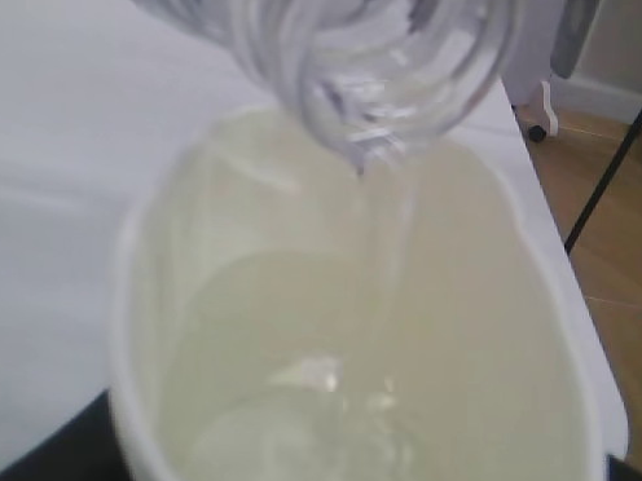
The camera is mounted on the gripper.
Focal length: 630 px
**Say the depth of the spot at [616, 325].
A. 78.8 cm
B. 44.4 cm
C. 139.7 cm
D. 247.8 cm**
C. 139.7 cm

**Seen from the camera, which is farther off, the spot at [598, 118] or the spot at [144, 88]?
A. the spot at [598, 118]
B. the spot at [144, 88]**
A. the spot at [598, 118]

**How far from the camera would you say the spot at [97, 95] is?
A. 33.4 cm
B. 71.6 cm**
A. 33.4 cm

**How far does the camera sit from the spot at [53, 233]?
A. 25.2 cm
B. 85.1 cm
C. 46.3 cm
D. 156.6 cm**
A. 25.2 cm

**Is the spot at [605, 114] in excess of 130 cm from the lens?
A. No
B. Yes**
B. Yes

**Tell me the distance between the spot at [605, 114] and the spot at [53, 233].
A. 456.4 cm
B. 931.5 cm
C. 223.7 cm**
C. 223.7 cm

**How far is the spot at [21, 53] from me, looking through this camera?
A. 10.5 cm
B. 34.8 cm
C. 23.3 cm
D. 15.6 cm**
B. 34.8 cm

